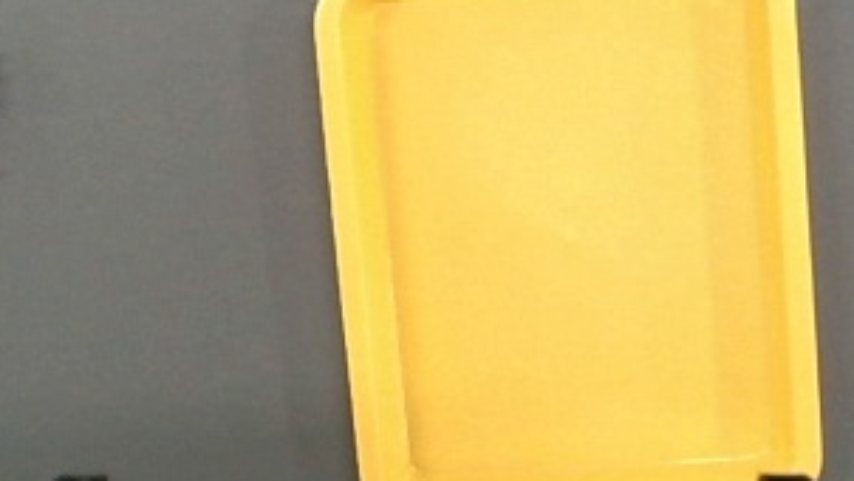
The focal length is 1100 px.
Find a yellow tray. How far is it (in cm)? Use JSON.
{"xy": [569, 123], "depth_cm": 63.6}
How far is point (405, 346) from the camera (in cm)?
65.7
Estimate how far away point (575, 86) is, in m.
0.634
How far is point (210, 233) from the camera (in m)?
0.665
